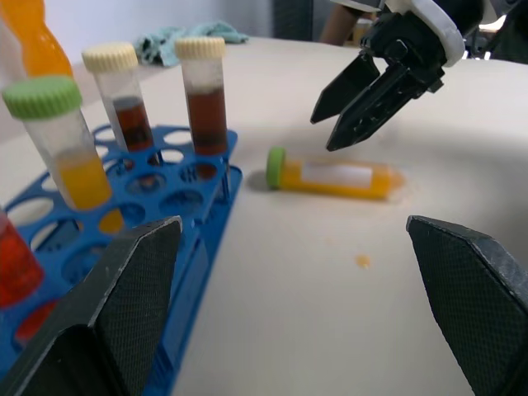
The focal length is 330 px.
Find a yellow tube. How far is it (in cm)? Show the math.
Location: (351, 179)
Endpoints: (267, 166), (402, 184)
Size in pixels = sqrt((402 - 267)**2 + (184 - 166)**2) = 136 px
Physical size ~ 11.5 cm
Depth = focal length * physical size / size in pixels = 330 * 11.5 / 136 = 27.9 cm
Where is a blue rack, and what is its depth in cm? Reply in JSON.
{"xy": [68, 252], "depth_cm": 17.2}
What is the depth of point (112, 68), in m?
0.211
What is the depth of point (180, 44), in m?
0.208
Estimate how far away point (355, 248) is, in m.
0.225
